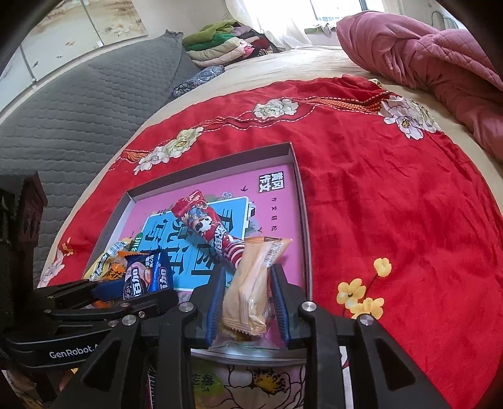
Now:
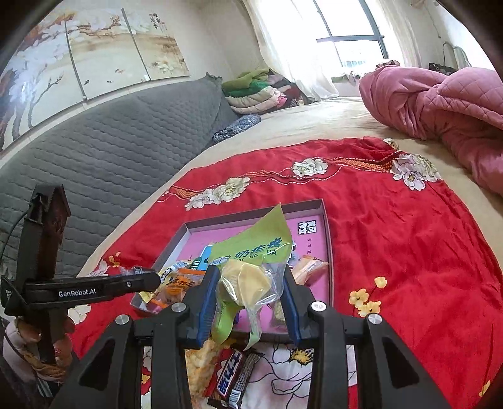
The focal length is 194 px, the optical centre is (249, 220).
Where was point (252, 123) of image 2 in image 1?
[215, 74]
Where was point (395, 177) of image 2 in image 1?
[386, 120]
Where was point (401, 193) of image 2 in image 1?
[397, 140]
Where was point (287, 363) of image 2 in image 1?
[249, 389]
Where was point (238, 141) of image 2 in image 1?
[197, 92]
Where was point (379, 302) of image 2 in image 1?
[381, 300]
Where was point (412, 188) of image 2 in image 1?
[408, 135]
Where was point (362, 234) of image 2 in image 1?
[351, 193]
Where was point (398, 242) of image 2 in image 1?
[403, 206]
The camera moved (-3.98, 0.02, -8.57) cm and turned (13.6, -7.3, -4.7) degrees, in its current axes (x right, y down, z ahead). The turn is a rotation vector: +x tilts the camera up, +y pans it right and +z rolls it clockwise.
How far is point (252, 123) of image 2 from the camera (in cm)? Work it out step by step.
Match in image 1: (215, 74)
Lens distortion: too large to triangulate
Depth ≈ 133.0 cm
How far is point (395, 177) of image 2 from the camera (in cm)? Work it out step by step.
Match in image 1: (386, 120)
Lens distortion: too large to triangulate
Depth ≈ 30.9 cm
